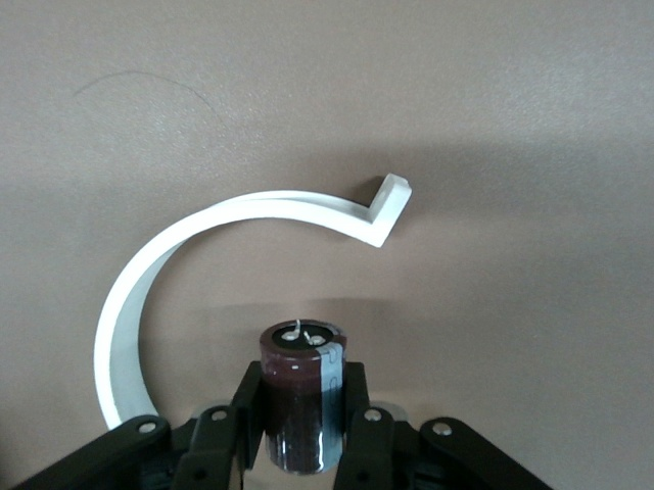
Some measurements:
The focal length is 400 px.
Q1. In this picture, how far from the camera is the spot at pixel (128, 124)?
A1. 16.8 centimetres from the camera.

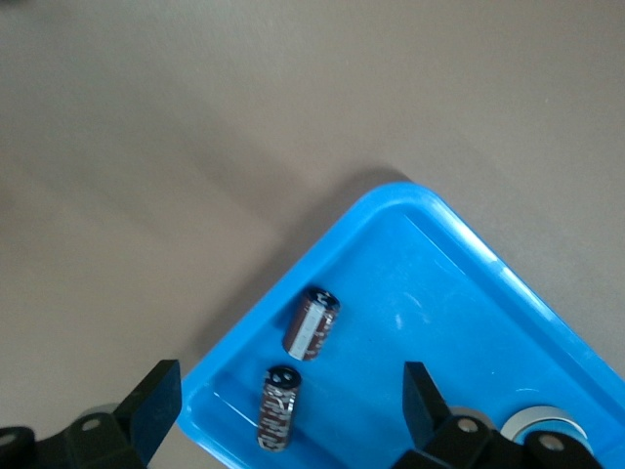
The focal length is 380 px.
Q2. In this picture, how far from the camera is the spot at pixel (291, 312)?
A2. 29.2 centimetres from the camera.

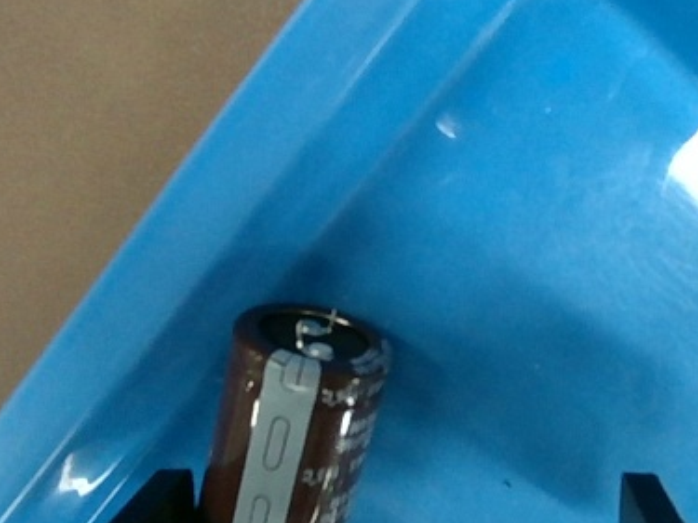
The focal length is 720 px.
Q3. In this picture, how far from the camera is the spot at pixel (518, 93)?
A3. 13.3 centimetres from the camera.

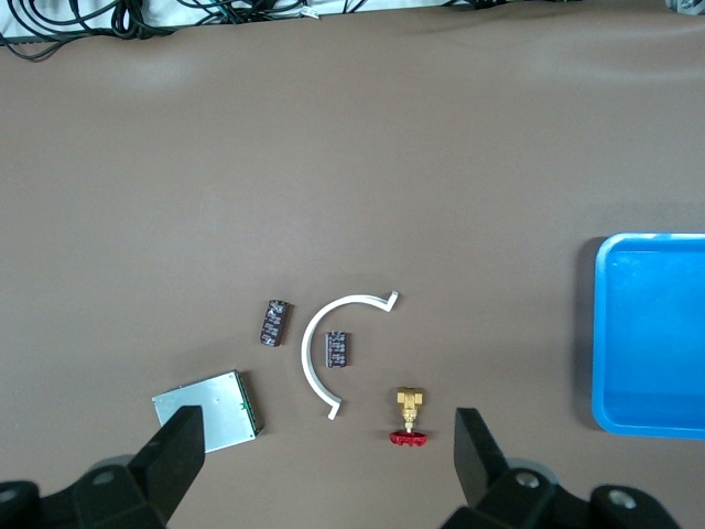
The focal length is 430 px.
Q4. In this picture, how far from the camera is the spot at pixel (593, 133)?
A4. 57.9 centimetres from the camera.

